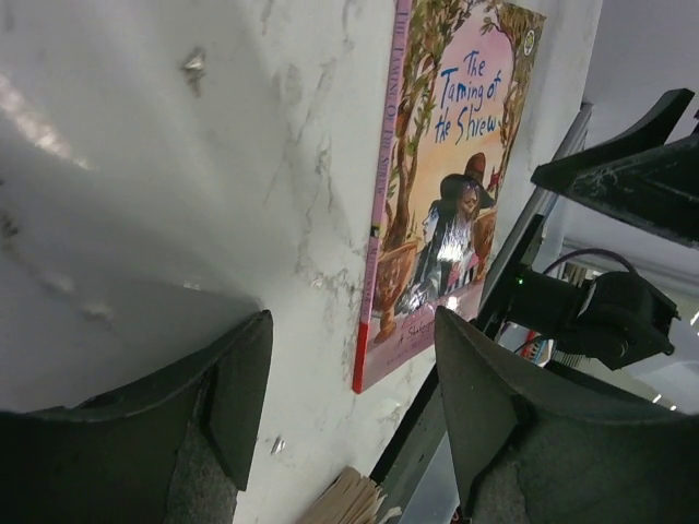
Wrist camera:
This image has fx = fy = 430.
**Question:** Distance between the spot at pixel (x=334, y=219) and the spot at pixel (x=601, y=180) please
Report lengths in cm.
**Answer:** 17.5 cm.

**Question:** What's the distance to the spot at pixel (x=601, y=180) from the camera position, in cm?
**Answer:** 24.9 cm.

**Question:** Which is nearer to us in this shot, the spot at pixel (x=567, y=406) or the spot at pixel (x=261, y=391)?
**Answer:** The spot at pixel (x=567, y=406).

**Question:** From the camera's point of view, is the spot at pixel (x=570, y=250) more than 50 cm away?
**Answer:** Yes.

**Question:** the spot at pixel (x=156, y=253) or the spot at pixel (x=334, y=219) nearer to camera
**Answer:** The spot at pixel (x=156, y=253).

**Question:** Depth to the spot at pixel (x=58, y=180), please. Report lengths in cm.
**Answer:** 8.4 cm.

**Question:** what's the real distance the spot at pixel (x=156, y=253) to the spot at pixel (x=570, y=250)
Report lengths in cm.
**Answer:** 80.1 cm.

